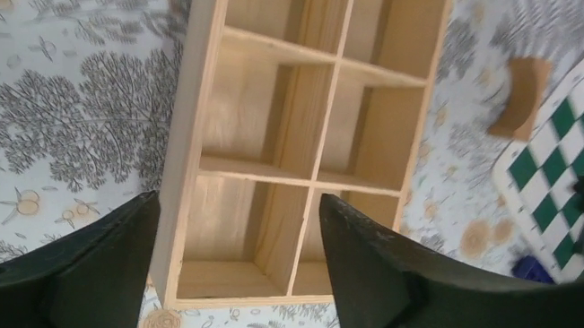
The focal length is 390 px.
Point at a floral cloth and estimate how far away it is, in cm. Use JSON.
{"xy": [24, 25], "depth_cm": 20.9}
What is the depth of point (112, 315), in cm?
9.9
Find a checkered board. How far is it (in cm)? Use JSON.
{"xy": [570, 149], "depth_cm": 42.2}
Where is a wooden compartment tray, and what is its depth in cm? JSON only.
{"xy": [322, 5], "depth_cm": 24.5}
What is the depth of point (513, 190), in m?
0.40
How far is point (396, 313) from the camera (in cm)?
7.6
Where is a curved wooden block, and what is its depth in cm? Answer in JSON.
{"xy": [528, 68], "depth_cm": 35.0}
